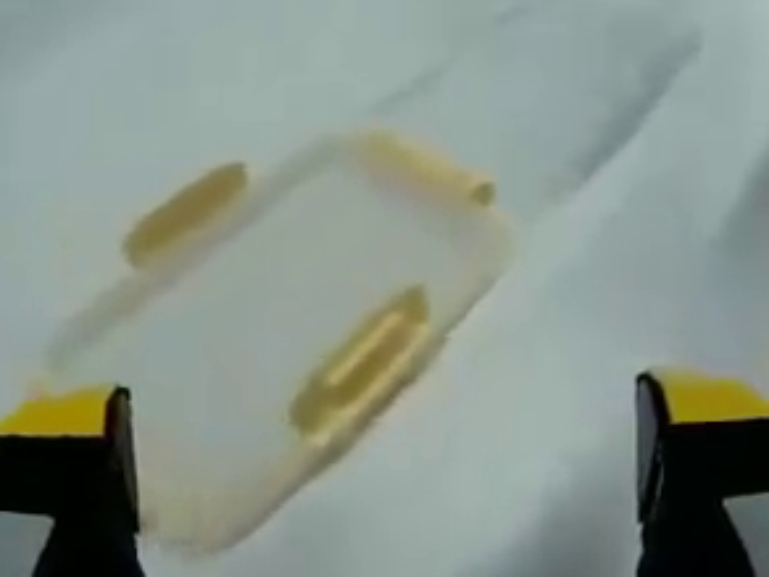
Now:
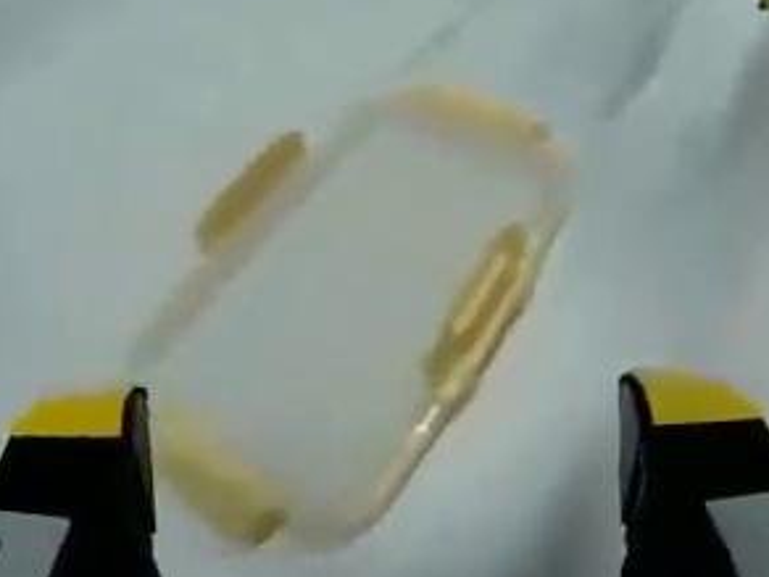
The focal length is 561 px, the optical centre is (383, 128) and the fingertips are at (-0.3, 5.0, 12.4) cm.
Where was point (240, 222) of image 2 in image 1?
[173, 242]
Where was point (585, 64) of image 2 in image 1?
[556, 128]
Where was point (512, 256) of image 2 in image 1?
[409, 317]
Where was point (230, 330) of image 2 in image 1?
[143, 341]
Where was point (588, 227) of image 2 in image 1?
[512, 297]
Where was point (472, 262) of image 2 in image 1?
[363, 317]
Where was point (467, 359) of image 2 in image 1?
[345, 411]
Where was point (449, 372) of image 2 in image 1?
[321, 422]
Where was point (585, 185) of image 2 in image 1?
[524, 251]
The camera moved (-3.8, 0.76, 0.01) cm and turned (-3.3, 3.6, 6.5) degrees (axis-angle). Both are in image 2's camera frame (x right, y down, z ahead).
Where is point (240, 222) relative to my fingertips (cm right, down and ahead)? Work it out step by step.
Same point in image 1: (173, 242)
Lens distortion: too large to triangulate
Depth: about 21.2 cm
Right of the camera: about -5.6 cm
Down from the camera: about 3.7 cm
From the fingertips = (right, down, depth) - fingertips = (-5.6, 3.7, 21.2) - (-0.3, 5.0, 12.4) = (-5.3, -1.3, 8.8) cm
Would the fingertips close on that exact spot? no
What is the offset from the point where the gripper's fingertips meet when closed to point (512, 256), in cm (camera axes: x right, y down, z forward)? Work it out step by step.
Same point in image 1: (409, 317)
Lens distortion: small
Without the rotation = (409, 317) rotated by (3.3, -3.6, -6.5) degrees = (393, 279)
Disparity in x = 393 - 512 = -119 px
Pixels from centre = 393 - 383 = 10 px
Depth = (focal length * move right - pixels from centre * move ahead) / disparity = (561 * (-3.8) - 10 * 0.01) / (-119) = (-2131.8 - 0.1) / (-119) = -2131.9 / (-119) = 17.9 cm
Right of the camera: about 4.3 cm
Down from the camera: about 4.2 cm
From the fingertips = (right, down, depth) - fingertips = (4.3, 4.2, 17.9) - (-0.3, 5.0, 12.4) = (4.6, -0.8, 5.5) cm
Would the fingertips close on that exact spot? no
